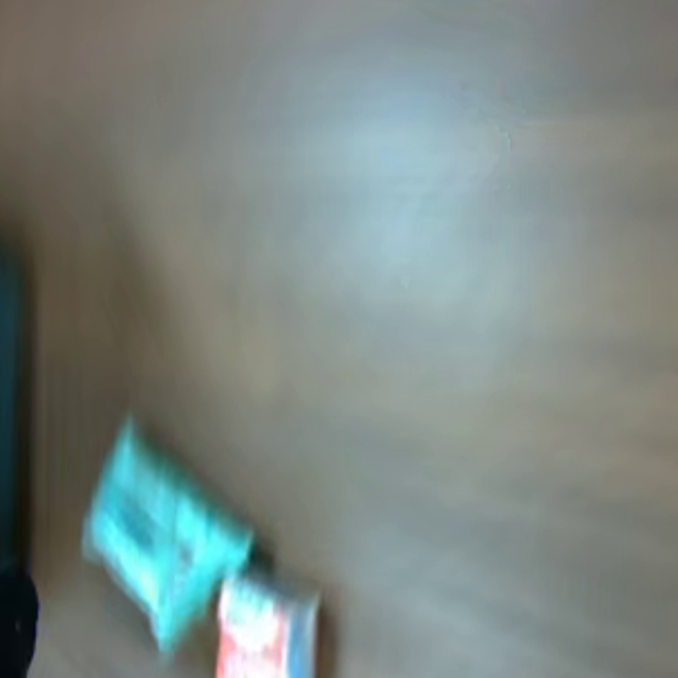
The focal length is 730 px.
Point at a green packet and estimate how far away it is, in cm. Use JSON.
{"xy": [162, 538], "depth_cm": 43.7}
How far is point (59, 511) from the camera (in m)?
0.554
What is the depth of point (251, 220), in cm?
42.0
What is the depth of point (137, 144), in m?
0.478
